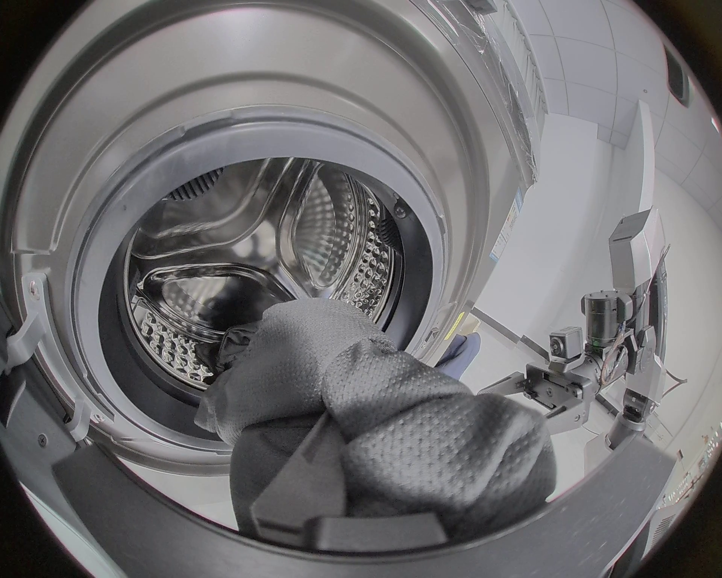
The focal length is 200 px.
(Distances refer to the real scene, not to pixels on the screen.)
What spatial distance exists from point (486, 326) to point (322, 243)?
7.460 feet

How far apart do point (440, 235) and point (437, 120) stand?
0.091 metres

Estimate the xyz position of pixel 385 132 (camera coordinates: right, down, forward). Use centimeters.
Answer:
(1.4, -9.0, 9.3)

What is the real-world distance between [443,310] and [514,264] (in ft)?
7.629

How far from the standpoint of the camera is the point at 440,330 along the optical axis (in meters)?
0.282

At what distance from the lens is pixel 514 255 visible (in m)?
1.869

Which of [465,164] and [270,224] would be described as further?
[270,224]

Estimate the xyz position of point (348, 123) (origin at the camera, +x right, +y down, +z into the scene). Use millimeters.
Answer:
(-6, -81, 79)

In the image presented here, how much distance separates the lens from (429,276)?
0.188 metres

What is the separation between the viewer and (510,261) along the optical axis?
190.7 cm

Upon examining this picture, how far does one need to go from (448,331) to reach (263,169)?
411 mm

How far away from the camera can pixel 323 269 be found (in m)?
0.475

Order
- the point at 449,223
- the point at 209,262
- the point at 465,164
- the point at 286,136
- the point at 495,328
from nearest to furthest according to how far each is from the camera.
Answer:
the point at 286,136 → the point at 465,164 → the point at 449,223 → the point at 209,262 → the point at 495,328

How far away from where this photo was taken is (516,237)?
182.5 cm

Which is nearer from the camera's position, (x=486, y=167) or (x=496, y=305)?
(x=486, y=167)

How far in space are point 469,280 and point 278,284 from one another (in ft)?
1.211

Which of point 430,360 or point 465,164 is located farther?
point 430,360

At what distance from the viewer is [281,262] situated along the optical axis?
38.8 centimetres

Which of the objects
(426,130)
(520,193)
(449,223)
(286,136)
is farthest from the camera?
(520,193)

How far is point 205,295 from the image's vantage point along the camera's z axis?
0.337 meters

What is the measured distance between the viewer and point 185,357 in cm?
28.1

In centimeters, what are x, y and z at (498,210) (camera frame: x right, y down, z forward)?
(16.5, -9.3, 19.5)

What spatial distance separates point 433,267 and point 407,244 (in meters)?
0.035
